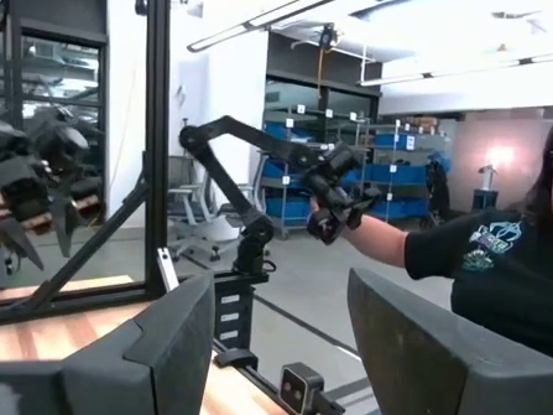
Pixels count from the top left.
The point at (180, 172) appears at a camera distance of 13.5 feet.
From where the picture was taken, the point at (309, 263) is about 14.2 feet away.
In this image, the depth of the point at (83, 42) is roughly 14.0 feet.
